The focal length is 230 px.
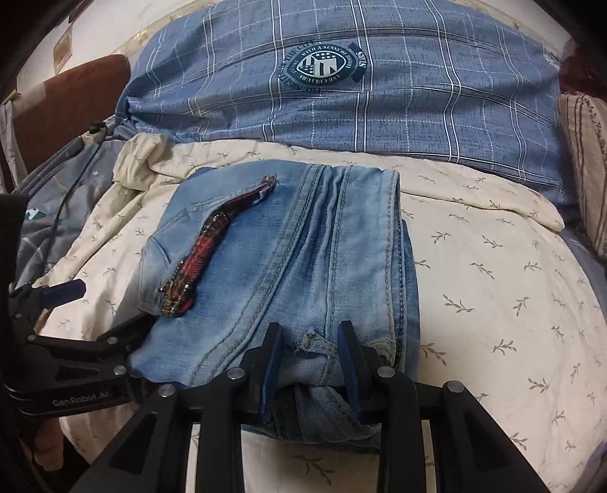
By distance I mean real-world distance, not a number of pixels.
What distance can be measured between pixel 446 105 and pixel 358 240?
35.2 cm

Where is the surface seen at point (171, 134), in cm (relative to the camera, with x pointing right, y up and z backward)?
(-29.7, 28.9, -38.2)

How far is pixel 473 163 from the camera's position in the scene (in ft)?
0.928

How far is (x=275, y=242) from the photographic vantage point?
0.449ft

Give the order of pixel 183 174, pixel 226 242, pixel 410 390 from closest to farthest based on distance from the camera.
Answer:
pixel 410 390 < pixel 226 242 < pixel 183 174

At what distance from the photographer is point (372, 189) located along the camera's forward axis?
160mm

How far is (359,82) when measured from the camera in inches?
11.51

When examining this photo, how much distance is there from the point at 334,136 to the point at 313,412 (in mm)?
378

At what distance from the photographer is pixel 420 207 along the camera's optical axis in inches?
9.41

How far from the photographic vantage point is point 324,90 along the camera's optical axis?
306 millimetres

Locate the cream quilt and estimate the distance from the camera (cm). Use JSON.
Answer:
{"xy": [493, 265], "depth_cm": 17.2}

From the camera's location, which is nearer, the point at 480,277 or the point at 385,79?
the point at 480,277

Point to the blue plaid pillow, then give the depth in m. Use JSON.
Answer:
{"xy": [379, 94], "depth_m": 0.285}

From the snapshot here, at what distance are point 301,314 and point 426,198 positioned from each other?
229mm

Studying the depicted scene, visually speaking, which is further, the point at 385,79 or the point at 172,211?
the point at 385,79

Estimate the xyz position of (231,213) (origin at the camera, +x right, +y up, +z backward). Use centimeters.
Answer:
(-5.0, 3.6, -14.4)

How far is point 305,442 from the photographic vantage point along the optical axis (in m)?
0.084

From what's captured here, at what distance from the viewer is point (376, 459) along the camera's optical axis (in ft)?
0.311

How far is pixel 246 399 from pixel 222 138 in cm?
45.5
